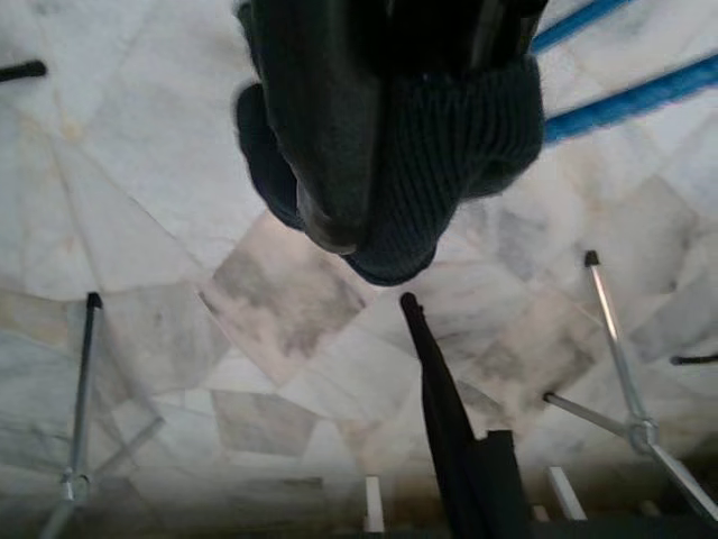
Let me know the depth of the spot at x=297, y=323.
34.0in
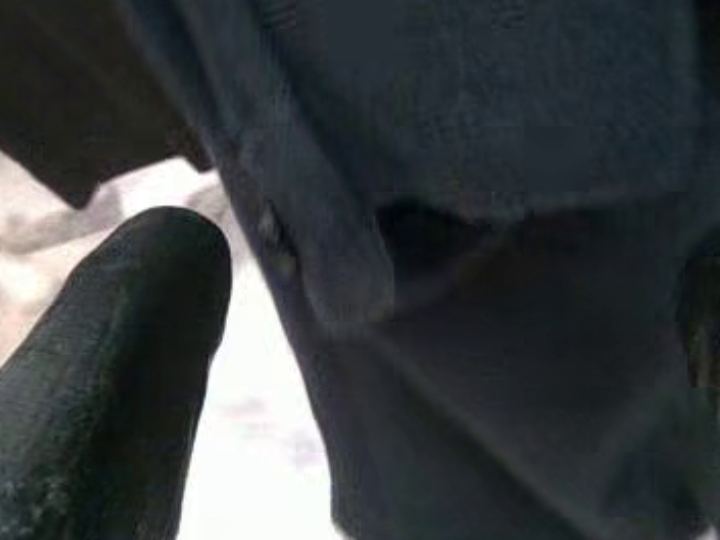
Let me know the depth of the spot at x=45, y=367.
2.6in
